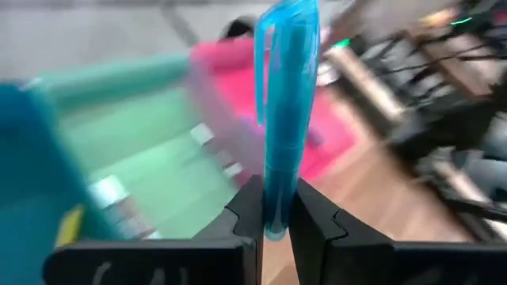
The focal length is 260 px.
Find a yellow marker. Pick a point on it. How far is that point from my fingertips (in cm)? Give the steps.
Where the fingertips would meet: at (278, 189), depth ~ 11.0 cm
Yellow marker: at (67, 236), depth ~ 24.0 cm
Forward = object depth - fingertip depth = 24.0 - 11.0 = 13.0 cm
Right of the fingertips ~ -18.7 cm
Down from the fingertips ~ 6.7 cm
Distance = sqrt(forward**2 + right**2 + down**2) = sqrt(13.0**2 + (-18.7)**2 + 6.7**2) = 23.7 cm
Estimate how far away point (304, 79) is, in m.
0.063
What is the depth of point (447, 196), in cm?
55.6
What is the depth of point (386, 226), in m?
0.447
